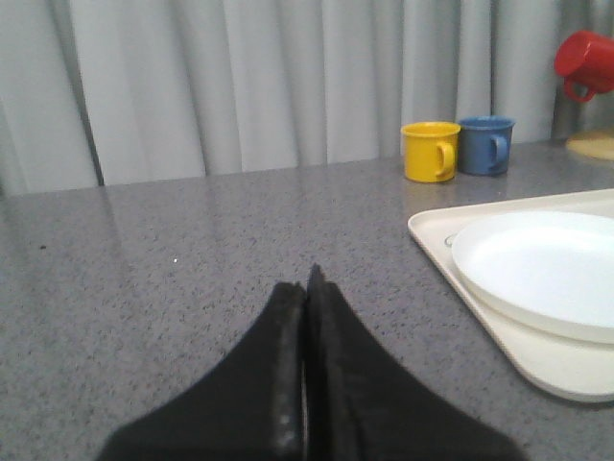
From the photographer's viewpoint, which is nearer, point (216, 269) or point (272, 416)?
point (272, 416)

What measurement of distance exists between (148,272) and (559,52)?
645mm

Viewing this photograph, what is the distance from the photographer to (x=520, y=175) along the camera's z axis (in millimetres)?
644

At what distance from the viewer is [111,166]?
0.716m

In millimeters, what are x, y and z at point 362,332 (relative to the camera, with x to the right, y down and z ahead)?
(11, 24, 92)

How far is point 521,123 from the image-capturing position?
0.783 metres

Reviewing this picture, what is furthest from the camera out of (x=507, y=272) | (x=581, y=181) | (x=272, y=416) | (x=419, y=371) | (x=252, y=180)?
(x=252, y=180)

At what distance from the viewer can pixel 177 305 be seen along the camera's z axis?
1.313ft

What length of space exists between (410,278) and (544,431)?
17.3cm

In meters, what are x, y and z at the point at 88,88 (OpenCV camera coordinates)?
(-0.309, -0.169, 0.668)

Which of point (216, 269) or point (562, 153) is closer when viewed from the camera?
point (216, 269)

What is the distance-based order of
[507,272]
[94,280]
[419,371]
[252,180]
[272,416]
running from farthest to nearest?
[252,180], [94,280], [507,272], [419,371], [272,416]

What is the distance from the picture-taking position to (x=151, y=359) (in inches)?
13.30

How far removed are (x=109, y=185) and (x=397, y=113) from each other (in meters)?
0.471

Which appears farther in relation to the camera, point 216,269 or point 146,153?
point 146,153

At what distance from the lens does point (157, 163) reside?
0.725 m

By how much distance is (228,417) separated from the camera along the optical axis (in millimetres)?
62

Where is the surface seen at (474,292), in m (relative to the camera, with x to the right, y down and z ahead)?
(0.131, 0.065, 0.370)

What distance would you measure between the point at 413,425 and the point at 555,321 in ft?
0.974

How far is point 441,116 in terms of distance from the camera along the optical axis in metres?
0.776

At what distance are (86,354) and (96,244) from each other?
8.19 inches

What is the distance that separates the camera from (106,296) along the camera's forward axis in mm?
424

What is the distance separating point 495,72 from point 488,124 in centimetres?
14.3
